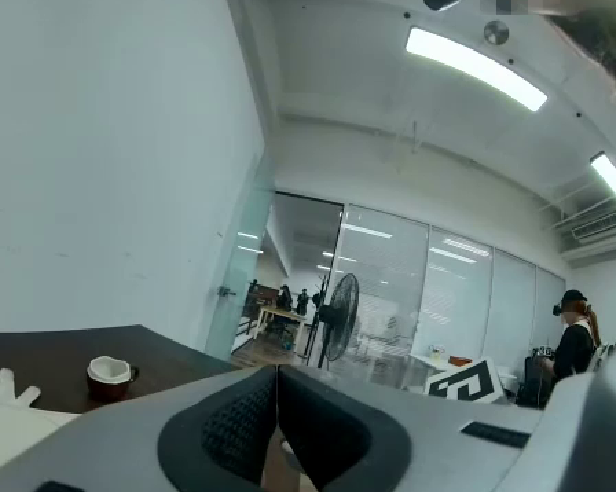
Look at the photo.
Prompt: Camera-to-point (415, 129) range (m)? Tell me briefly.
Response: I'd say 2.70 meters.

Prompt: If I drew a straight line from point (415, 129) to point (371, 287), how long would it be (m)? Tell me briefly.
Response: 2.31 meters or so.

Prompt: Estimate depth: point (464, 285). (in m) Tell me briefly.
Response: Approximately 2.69 meters.

